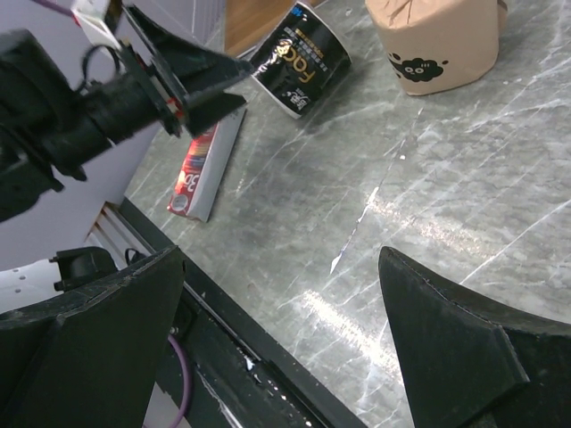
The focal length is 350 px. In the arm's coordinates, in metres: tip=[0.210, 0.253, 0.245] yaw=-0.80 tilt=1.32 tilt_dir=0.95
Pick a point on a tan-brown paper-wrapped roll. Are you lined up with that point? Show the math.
Tan-brown paper-wrapped roll: at (441, 44)
Spot straight below the gripper: (432, 310)
Error right in the image ≈ 0.061 m
Error up in the image ≈ 0.224 m
Image right, in the arm's axes = (cos(yaw), sin(yaw)) = (cos(-0.80), sin(-0.80)) = (0.697, -0.717)
Image up, in the arm's axes = (-sin(yaw), cos(yaw)) = (0.717, 0.697)
Move = error right × image right + error up × image up = 0.061 × (0.697, -0.717) + 0.224 × (0.717, 0.697) = (0.203, 0.112) m
Goal = tip + move = (0.210, 0.253) + (0.203, 0.112) = (0.413, 0.365) m
Distance to move = √(0.203² + 0.112²) = 0.232 m
Lined up (within 0.02 m)? 0.232 ≥ 0.02, so no
